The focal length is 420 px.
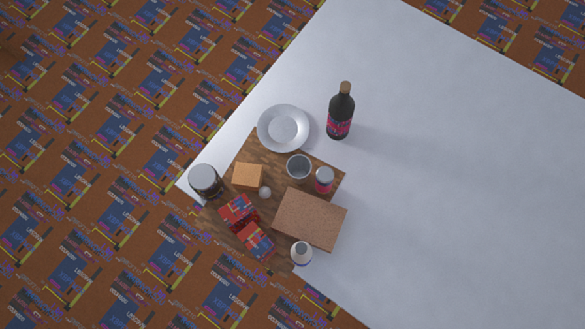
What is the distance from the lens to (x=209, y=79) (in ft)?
8.014

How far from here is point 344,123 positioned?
126.8cm

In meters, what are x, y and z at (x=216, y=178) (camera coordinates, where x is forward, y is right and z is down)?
(1.240, -0.223, 0.041)

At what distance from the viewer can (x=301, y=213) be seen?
128.0 centimetres

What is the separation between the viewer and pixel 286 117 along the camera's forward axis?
1.420 meters

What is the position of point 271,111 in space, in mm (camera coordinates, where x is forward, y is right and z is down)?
(1420, -69, -177)

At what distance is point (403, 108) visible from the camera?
1.425m

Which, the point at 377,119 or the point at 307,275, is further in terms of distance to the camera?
the point at 377,119

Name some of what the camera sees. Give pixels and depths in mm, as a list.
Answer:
- can (324, 179): 1213 mm
- cup (299, 168): 1360 mm
- box (239, 213): 1160 mm
- plate (283, 128): 1409 mm

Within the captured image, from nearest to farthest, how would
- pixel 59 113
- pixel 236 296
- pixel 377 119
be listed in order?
pixel 377 119 → pixel 236 296 → pixel 59 113

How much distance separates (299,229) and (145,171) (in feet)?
4.287

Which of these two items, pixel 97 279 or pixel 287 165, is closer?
pixel 287 165

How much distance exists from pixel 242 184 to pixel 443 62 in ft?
2.685

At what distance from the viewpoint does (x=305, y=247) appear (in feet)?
3.469

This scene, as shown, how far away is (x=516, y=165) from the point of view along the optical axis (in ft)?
4.432

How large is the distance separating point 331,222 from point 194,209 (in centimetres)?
112.5

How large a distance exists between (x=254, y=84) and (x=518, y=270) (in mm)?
1664

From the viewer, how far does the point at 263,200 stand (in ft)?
4.386
